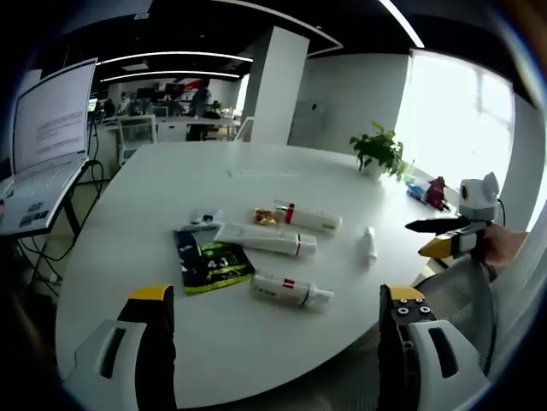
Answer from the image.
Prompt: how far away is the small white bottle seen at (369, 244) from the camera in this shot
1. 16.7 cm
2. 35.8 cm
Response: 2

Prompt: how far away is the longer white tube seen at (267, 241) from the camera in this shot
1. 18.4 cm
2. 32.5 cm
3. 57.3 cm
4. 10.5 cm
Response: 2

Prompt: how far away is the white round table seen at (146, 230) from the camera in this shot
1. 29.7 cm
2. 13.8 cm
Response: 1

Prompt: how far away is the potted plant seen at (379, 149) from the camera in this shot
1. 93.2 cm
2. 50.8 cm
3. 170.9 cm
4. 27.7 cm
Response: 1

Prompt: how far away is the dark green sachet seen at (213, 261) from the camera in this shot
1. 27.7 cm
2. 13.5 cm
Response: 1

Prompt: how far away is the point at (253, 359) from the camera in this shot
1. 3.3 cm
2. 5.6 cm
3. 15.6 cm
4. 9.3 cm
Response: 3

